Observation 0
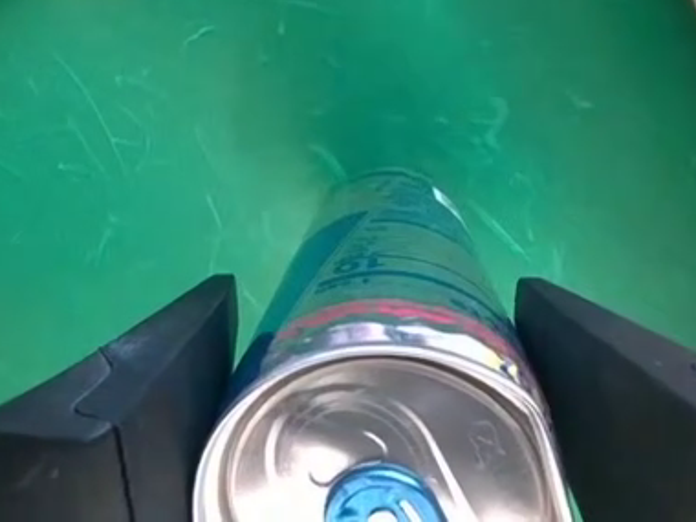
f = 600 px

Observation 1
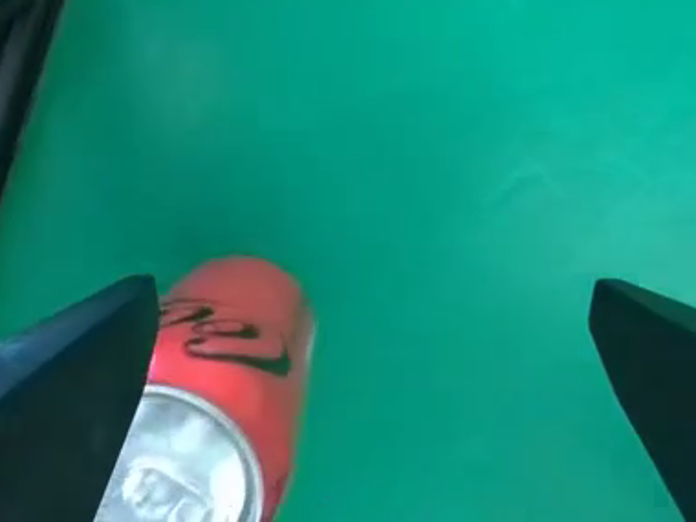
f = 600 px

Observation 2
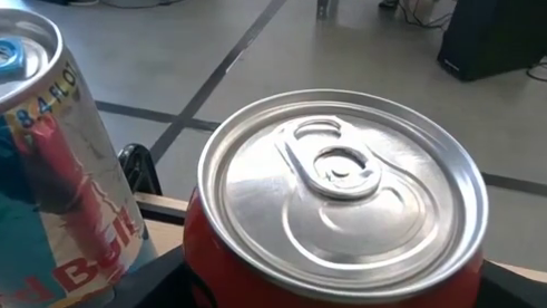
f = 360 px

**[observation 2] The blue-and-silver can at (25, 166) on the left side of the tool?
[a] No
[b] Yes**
b

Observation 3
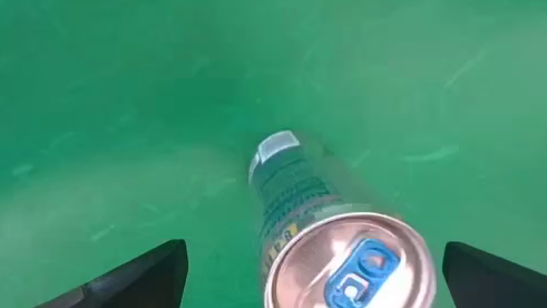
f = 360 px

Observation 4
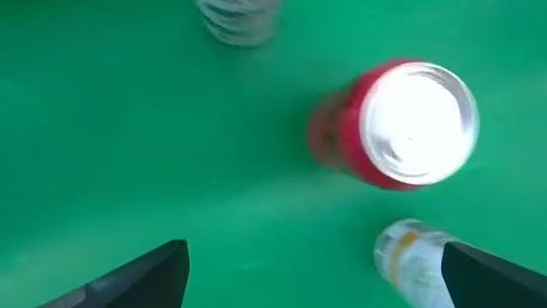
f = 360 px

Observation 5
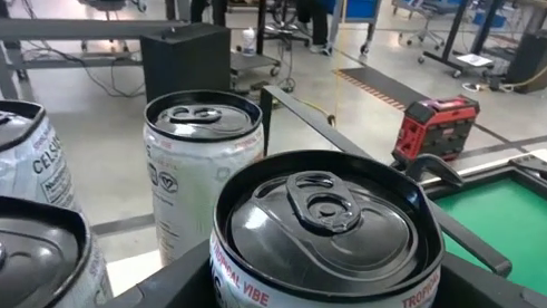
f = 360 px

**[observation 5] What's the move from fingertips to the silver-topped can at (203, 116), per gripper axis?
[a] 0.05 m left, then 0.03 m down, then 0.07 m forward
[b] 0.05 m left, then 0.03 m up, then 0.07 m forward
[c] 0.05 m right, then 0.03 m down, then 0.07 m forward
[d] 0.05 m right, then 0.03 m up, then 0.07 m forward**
b

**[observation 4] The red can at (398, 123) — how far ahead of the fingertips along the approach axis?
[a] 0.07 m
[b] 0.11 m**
a

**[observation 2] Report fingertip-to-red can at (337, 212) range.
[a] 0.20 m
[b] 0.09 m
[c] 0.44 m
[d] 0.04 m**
d

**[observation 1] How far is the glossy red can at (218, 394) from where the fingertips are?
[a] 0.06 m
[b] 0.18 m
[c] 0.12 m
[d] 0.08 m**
a

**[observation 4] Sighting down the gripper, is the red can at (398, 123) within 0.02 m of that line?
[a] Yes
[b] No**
b

